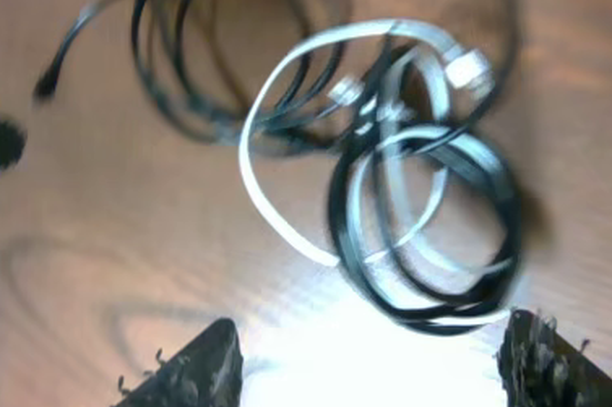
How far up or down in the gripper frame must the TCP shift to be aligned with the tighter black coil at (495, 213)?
down: 5.4 centimeters
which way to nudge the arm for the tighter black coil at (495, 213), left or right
right
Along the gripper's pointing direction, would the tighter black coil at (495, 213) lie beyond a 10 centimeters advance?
yes
